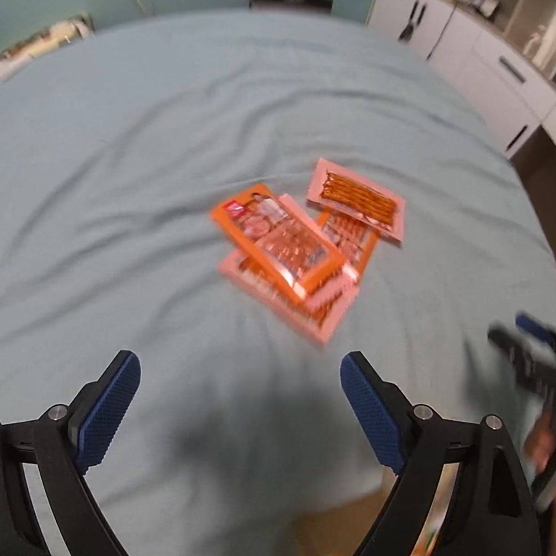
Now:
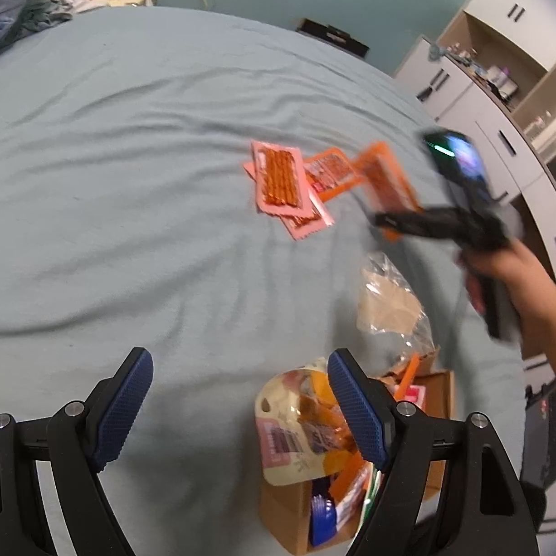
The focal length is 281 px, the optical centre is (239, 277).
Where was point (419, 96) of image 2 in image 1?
[401, 37]
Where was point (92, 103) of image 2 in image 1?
[24, 225]
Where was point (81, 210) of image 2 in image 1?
[58, 391]
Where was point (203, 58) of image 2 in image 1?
[139, 94]
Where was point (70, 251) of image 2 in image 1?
hidden
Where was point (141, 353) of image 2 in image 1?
on the gripper
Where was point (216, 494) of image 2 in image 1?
out of view
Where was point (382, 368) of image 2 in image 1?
hidden
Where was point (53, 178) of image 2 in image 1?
[18, 353]
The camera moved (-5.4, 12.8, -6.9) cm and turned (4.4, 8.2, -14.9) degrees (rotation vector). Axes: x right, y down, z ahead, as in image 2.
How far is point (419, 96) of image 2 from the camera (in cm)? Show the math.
In image 1: (401, 37)
Lens distortion: too large to triangulate
Depth by eye ≈ 116.8 cm
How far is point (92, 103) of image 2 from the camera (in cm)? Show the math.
In image 1: (24, 225)
Lens distortion: too large to triangulate
Depth by eye ≈ 28.2 cm
